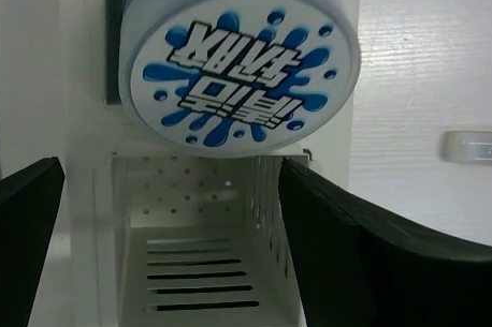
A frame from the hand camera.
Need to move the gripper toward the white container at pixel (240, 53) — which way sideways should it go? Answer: right
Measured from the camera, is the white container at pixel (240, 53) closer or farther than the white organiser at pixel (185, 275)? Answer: closer
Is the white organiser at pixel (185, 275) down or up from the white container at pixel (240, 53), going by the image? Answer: down
